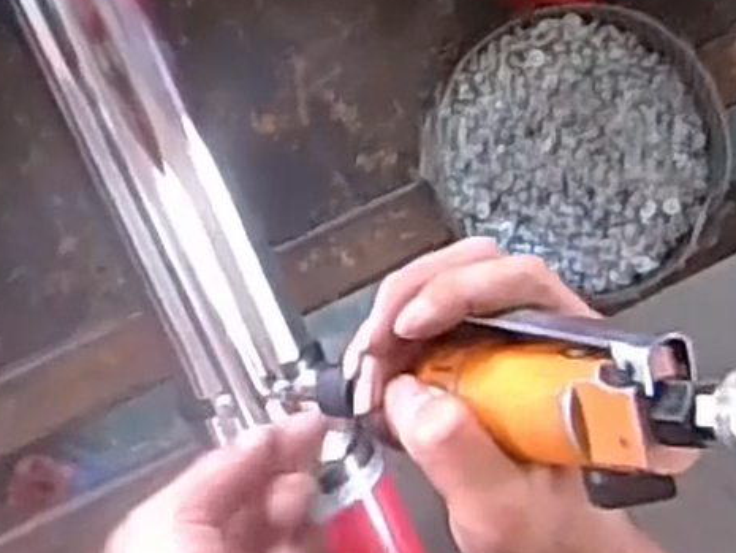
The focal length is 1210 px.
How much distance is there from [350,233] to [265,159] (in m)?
0.056

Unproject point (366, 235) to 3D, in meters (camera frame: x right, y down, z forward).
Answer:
(0.000, -0.021, 0.599)

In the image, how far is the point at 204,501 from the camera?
1.464 feet

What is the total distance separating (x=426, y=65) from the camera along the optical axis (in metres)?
0.595

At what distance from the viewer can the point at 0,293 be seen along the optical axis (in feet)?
1.928

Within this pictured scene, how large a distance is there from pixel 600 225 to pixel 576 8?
0.348ft

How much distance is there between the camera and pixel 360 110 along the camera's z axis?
0.600 metres

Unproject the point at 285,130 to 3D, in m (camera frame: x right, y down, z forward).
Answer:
(-0.039, -0.072, 0.591)

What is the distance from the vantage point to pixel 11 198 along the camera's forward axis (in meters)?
0.588

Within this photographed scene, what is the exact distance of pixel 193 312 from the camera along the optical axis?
512 millimetres

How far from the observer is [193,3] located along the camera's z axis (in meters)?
0.589

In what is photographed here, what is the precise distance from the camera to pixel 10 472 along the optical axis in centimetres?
137.9

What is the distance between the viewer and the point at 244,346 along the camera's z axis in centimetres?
51.3

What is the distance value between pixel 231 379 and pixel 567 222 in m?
0.181

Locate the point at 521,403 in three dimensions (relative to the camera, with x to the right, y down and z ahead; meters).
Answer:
(0.047, 0.038, 0.365)
